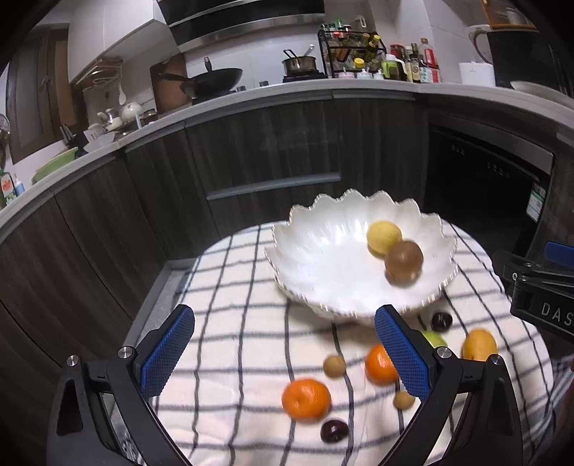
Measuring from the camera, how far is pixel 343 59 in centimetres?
90.9

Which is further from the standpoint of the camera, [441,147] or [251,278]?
[441,147]

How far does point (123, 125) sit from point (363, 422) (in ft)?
5.654

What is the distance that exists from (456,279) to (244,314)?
1.128 ft

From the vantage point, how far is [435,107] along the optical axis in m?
0.574

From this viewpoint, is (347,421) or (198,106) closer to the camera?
(347,421)

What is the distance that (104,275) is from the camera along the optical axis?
2.218ft

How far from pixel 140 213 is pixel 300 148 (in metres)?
0.833

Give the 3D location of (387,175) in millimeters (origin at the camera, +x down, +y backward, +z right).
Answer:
(-297, -849, 443)

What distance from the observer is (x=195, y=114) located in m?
0.701

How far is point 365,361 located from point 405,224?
261 mm

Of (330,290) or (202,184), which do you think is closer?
(330,290)

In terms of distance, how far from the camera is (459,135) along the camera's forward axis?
1.627 feet

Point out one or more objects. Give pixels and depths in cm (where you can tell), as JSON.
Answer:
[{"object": "wok", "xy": [212, 79], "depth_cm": 76.8}, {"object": "yellow mango", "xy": [479, 345]}, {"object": "brown kiwi", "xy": [404, 259], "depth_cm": 27.5}, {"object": "checked cloth", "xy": [237, 323], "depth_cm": 29.5}, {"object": "white scalloped bowl", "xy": [323, 258], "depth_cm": 37.2}, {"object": "yellow lemon", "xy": [383, 237], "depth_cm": 32.3}]

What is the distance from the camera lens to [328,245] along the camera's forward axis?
39.6 cm

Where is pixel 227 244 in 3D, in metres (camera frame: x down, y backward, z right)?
(0.001, -0.468, -0.124)

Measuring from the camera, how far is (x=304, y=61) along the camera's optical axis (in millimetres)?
763

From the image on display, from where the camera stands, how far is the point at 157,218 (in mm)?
993
